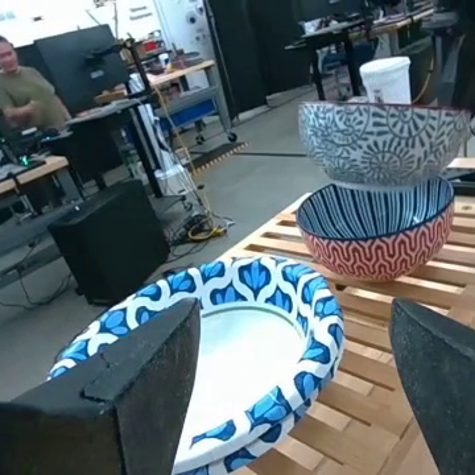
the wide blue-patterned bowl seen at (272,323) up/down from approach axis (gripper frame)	0.10 meters down
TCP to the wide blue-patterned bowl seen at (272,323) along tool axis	0.16 meters
